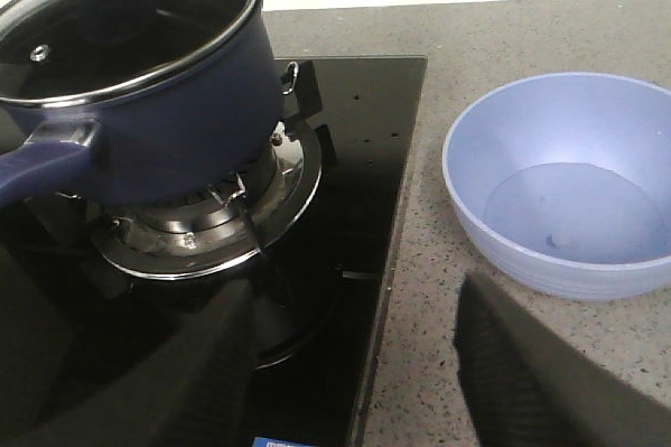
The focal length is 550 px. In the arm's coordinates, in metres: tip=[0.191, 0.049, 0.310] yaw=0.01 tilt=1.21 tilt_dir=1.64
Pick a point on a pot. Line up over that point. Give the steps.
Pot: pixel (139, 80)
Where the gripper would land: below the picture
Gap right in the picture ~ -0.112 m
Gap up in the picture ~ 0.167 m
Picture right, in the arm's axes = (cos(yaw), sin(yaw)) = (cos(0.01), sin(0.01)) = (1.000, 0.010)
Picture up, in the arm's axes = (-sin(yaw), cos(yaw)) = (-0.010, 1.000)
Move = gap right * picture right + gap up * picture up = -0.112 * (1.000, 0.010) + 0.167 * (-0.010, 1.000) = (-0.114, 0.166) m
New position = tip + move = (0.191, 0.049) + (-0.114, 0.166) = (0.077, 0.215) m
Length of the move = sqrt((-0.114)**2 + 0.166**2) = 0.201 m
Lined up before the move (within 0.02 m)? 0.201 >= 0.02, so no
